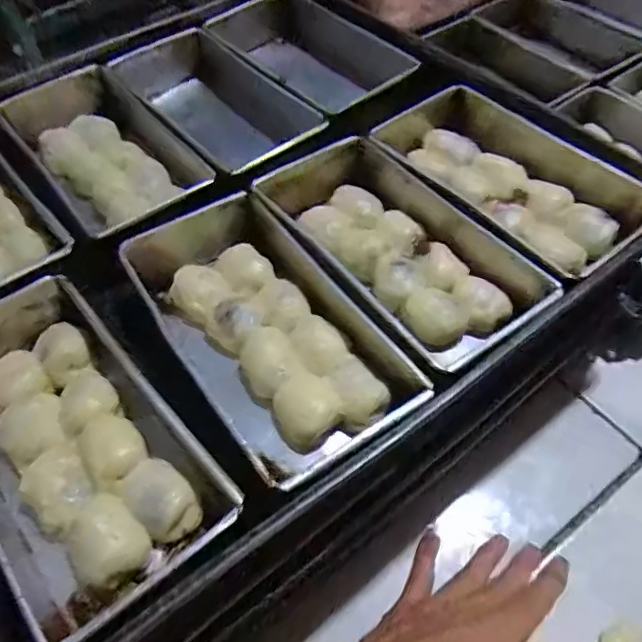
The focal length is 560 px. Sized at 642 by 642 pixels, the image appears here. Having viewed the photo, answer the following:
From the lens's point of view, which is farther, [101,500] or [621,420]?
[621,420]

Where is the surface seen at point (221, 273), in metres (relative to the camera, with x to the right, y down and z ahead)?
(-0.070, -0.034, 0.393)

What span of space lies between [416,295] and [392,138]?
6.83 inches

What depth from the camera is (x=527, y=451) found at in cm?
44.1

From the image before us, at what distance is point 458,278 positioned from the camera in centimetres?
37.7

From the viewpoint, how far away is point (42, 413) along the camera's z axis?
329 millimetres

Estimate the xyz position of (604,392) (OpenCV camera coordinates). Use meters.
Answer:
(0.237, 0.060, 0.465)

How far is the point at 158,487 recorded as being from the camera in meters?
0.290

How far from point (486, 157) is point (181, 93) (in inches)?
11.80

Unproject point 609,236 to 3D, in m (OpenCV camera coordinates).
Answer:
(0.204, -0.060, 0.393)

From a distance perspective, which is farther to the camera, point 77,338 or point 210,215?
point 210,215

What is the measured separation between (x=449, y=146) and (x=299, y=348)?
0.760 ft

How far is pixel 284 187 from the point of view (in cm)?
43.0

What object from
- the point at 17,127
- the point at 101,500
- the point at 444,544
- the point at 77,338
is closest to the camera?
the point at 101,500

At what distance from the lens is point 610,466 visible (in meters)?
0.428

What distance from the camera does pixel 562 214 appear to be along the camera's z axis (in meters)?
0.408

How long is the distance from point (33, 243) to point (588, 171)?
422 mm

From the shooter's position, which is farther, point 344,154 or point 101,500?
point 344,154

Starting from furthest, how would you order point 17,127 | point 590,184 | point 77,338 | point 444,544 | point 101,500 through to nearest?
point 17,127
point 590,184
point 444,544
point 77,338
point 101,500

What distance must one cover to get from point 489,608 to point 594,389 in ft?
0.729

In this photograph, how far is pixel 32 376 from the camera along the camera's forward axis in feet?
1.112

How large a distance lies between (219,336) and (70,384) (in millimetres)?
95

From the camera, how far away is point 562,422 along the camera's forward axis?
0.453 metres
